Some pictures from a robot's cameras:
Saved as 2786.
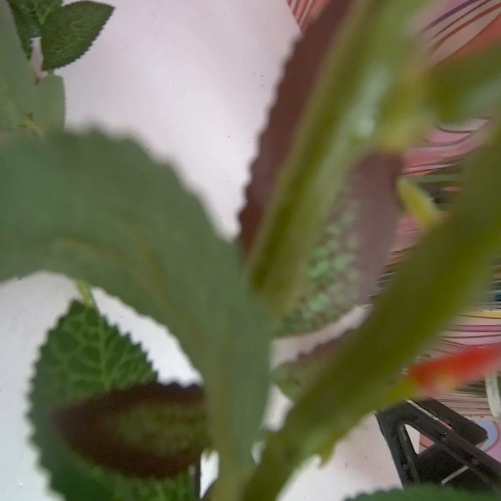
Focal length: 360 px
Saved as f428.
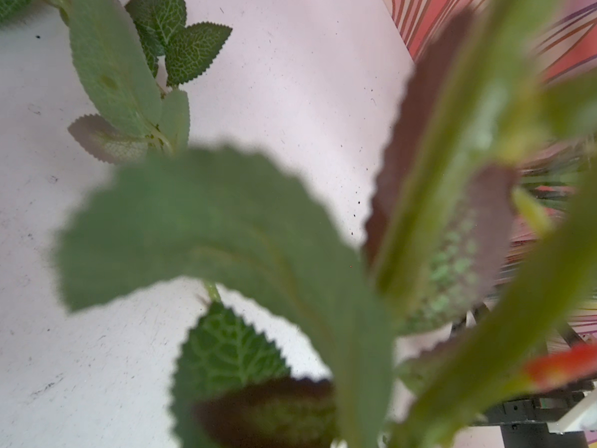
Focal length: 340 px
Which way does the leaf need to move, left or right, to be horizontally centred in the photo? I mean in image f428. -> right
